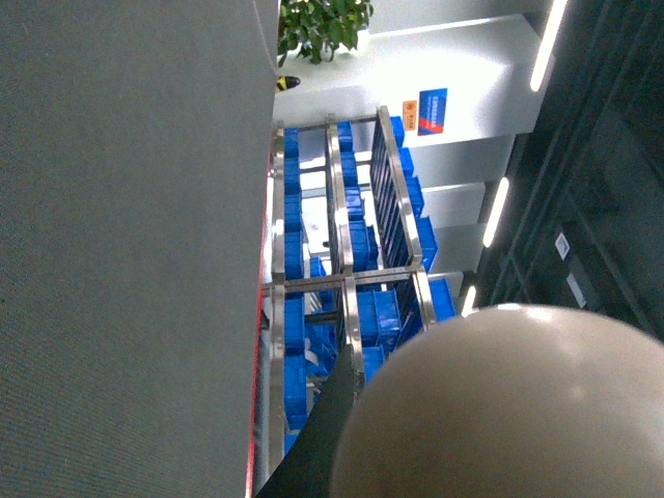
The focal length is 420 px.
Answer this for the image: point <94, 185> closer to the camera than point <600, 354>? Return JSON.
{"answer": false}

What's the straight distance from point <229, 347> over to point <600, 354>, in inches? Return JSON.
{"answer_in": 20.8}

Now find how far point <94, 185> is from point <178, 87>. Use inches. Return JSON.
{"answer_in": 9.4}

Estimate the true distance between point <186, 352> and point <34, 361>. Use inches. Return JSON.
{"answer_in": 7.7}

